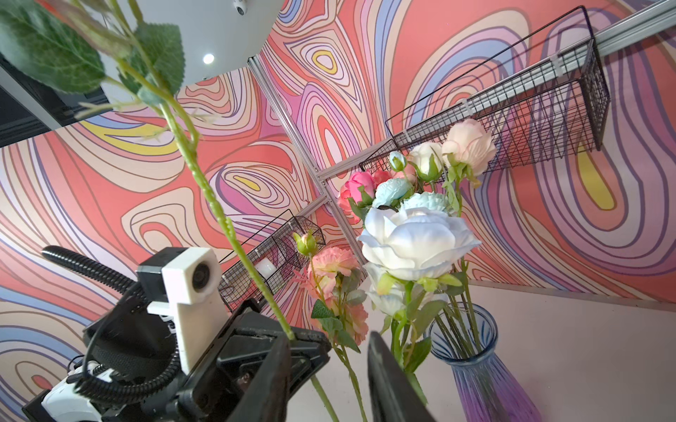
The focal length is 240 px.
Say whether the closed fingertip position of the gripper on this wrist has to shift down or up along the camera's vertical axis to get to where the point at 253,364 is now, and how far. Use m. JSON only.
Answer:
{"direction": "down", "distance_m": 0.055}

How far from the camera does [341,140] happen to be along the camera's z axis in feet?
2.73

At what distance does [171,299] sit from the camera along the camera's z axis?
0.17 metres

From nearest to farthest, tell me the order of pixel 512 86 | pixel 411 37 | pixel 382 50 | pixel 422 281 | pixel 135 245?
pixel 422 281 < pixel 512 86 < pixel 411 37 < pixel 382 50 < pixel 135 245

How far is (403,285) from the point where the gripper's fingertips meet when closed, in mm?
109

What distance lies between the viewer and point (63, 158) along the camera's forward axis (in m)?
0.62

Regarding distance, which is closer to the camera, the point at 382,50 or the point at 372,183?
the point at 372,183

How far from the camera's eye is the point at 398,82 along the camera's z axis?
0.60 metres

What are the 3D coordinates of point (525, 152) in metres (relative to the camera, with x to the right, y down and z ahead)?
(0.414, -0.111, 0.483)

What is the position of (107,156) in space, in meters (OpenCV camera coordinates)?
(-0.615, -0.144, 0.672)

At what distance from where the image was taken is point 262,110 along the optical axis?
0.93 m

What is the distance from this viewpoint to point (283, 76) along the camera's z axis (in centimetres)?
87.3

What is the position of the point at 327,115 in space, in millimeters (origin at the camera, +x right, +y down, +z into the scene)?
(11, -310, 821)

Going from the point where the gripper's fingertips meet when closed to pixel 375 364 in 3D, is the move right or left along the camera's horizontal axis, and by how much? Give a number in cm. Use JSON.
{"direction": "right", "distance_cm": 1.8}

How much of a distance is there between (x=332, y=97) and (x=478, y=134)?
543 millimetres

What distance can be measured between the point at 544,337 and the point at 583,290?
155mm

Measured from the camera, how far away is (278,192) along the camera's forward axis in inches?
36.47

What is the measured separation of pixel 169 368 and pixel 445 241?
0.23 metres

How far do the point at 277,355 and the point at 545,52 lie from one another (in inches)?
23.00

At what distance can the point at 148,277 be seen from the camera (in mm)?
166

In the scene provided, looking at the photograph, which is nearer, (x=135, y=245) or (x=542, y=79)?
(x=542, y=79)

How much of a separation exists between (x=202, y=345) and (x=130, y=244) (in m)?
0.67

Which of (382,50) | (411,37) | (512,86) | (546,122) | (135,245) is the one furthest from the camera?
(135,245)

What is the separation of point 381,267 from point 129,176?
80.9 centimetres

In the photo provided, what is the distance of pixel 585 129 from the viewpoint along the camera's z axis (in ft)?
1.34

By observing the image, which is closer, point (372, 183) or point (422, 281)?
point (422, 281)

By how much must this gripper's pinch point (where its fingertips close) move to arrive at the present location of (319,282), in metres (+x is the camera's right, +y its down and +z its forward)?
(-0.005, 0.034, 0.198)
